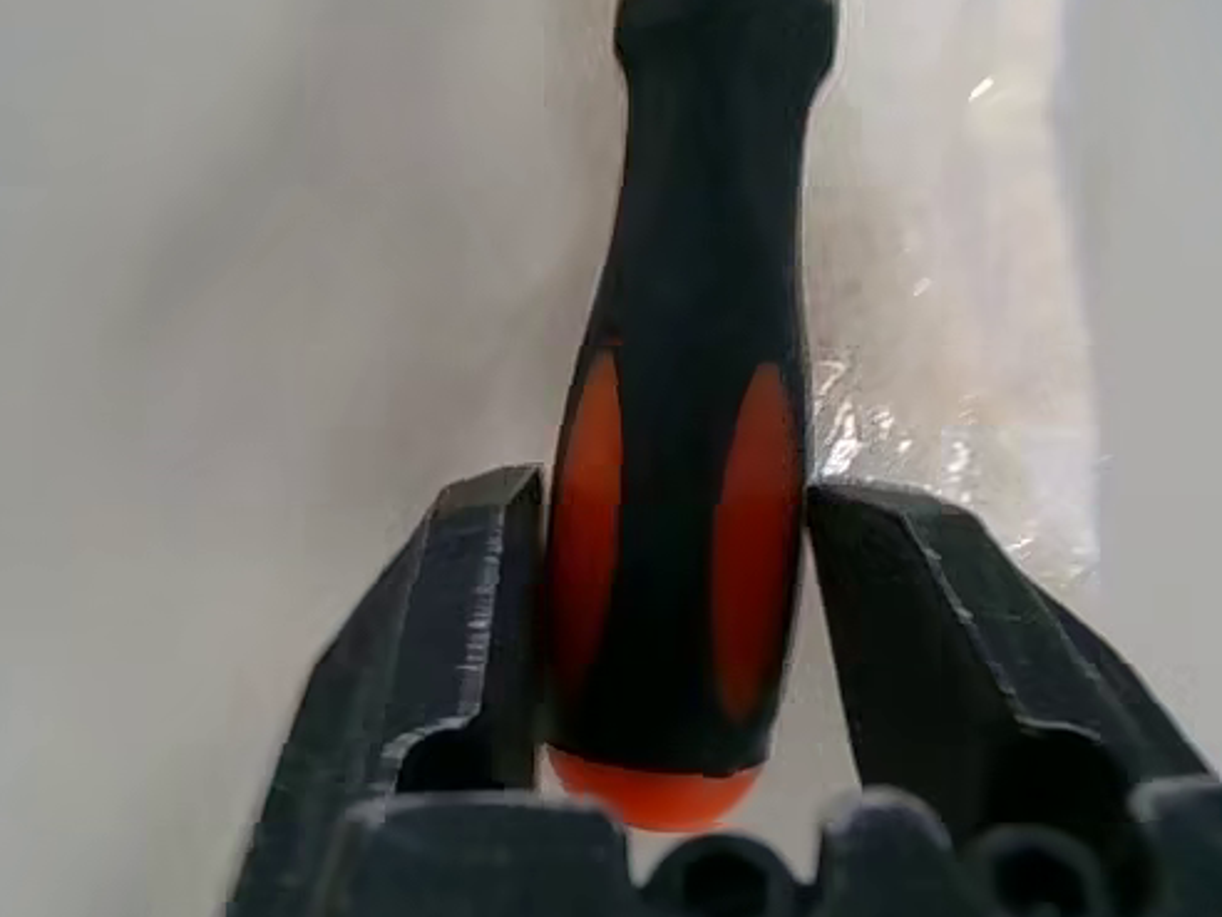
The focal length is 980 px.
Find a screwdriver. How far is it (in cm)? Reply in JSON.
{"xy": [681, 441], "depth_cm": 9.0}
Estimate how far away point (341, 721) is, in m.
0.07
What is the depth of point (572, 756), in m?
0.09
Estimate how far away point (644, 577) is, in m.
0.09
